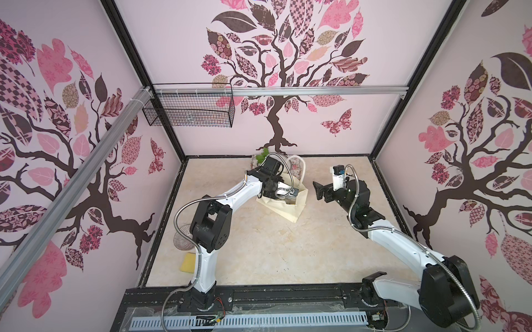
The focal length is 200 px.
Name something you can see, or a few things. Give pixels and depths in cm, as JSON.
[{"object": "black wire basket", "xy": [169, 108], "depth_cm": 97.7}]
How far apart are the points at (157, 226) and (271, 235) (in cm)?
57.2
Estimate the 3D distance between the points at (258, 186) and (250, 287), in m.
0.428
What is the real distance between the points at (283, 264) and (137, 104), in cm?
87.9
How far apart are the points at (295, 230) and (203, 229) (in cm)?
50.3
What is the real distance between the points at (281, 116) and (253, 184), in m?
0.567
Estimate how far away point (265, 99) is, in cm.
100.3
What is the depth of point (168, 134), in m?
1.082
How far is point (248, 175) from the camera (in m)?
0.684
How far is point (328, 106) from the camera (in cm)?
103.9
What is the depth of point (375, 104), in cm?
104.9
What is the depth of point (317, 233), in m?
0.926
